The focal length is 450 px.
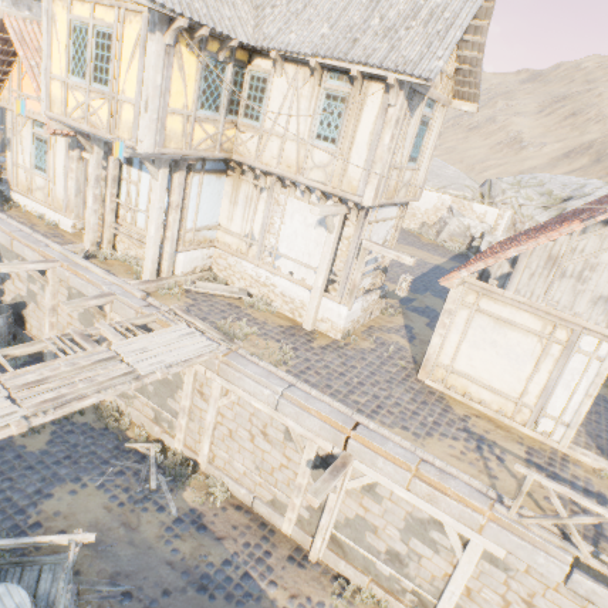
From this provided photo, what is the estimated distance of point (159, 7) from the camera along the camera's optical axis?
360 inches

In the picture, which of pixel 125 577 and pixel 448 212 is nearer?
pixel 125 577

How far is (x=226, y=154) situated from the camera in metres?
12.9

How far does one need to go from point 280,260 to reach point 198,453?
588cm

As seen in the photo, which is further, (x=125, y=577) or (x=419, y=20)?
(x=419, y=20)

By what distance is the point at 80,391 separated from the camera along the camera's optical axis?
8376 millimetres

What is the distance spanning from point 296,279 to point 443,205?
1890cm

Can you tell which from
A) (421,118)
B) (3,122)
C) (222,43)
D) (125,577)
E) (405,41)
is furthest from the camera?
(3,122)

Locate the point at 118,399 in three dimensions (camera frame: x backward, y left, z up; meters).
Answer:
(-13.25, 5.26, -2.71)

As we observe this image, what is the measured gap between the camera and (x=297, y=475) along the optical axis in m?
10.2

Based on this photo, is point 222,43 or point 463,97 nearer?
point 222,43

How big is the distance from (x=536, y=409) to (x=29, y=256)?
14793mm

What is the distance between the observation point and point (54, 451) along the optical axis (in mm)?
11586

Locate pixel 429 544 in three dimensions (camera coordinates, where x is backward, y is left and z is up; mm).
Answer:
(-8974, -2475, -4699)

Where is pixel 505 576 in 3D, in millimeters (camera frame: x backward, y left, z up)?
(-8275, -3653, -4915)

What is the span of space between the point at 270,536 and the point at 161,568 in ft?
8.04

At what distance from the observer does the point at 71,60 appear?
37.1ft

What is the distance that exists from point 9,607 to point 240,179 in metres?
11.1

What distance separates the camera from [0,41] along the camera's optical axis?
14360 mm

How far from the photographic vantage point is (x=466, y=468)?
928 centimetres

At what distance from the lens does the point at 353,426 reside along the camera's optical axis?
945 centimetres

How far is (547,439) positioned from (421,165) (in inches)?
320

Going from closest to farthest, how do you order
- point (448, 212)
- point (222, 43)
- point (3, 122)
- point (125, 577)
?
1. point (125, 577)
2. point (222, 43)
3. point (3, 122)
4. point (448, 212)
